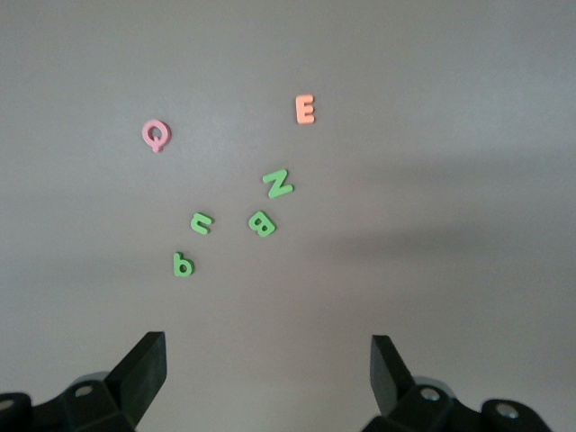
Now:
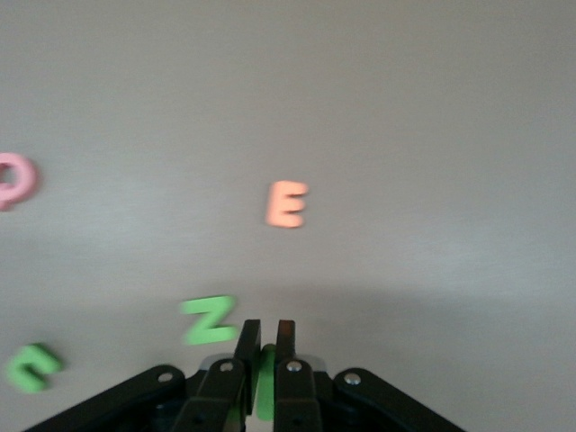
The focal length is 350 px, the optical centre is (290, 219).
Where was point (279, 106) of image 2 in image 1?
[287, 47]
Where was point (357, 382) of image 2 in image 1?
on the gripper
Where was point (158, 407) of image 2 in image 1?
on the gripper
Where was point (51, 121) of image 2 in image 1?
[164, 95]
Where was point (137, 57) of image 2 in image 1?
[196, 40]
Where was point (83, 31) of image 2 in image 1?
[161, 34]
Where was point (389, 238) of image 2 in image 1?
[370, 115]
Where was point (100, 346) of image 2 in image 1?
[227, 207]
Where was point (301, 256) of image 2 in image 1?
[320, 137]
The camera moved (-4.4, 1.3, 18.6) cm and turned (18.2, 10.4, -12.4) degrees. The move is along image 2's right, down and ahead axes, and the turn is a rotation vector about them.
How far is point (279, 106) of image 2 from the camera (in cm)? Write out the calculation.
Same point in image 1: (287, 47)
Lens distortion: small
Corrected for the turn = (287, 47) rotated by (-18.2, -10.4, 12.4) degrees = (249, 165)
Parallax in y = 165 - 106 = 59 px
Pixels from centre = 165 - 219 = -54 px
Depth = (focal length × move down - pixels from centre × move ahead) / parallax = (350 × 1.3 - (-54) × 18.6) / 59 = (455 - (-1004.4)) / 59 = 1459.4 / 59 = 24.7 cm
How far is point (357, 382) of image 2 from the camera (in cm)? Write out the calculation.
Same point in image 1: it moves with the camera, so can't triangulate
Depth ≈ 10.8 cm
